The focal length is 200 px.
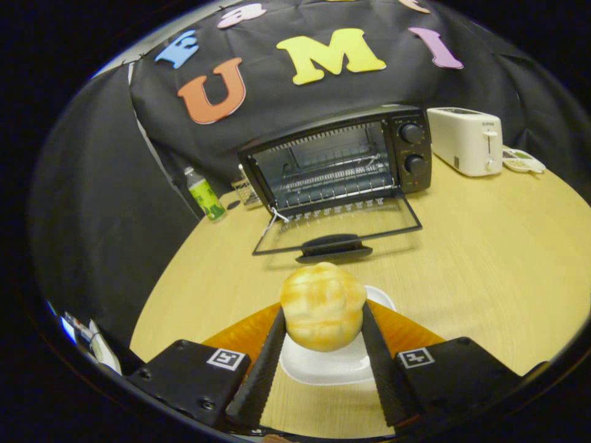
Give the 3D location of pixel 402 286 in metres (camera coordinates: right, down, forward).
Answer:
(0.126, 0.089, 0.204)

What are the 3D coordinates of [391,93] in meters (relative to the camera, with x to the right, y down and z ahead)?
(0.289, -0.490, 0.471)

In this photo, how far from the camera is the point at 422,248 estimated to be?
0.772 ft

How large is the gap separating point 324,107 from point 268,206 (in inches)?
17.72

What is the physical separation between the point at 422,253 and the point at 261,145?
0.305 meters

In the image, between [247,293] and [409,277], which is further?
[247,293]

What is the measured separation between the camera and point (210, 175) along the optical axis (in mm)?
759

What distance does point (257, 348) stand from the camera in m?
0.079

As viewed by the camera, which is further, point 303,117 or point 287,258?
point 303,117

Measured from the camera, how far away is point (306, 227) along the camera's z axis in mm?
369

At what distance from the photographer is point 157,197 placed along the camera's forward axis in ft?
2.431

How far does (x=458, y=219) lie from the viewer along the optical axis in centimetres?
24.3

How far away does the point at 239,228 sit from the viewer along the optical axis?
47.6cm

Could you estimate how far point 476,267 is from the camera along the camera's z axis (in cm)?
16.9

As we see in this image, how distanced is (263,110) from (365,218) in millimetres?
559

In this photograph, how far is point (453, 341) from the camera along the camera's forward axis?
5.2 centimetres

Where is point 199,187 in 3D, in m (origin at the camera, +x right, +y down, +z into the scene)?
(-0.263, -0.105, 0.498)

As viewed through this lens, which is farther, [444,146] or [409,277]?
[444,146]

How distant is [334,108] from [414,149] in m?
0.419

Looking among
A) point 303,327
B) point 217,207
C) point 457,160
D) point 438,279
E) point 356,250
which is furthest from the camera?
point 217,207

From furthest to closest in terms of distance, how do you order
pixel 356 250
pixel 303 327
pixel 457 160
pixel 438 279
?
pixel 457 160
pixel 356 250
pixel 438 279
pixel 303 327

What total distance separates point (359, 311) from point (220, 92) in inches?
32.45

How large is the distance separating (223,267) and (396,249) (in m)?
0.316
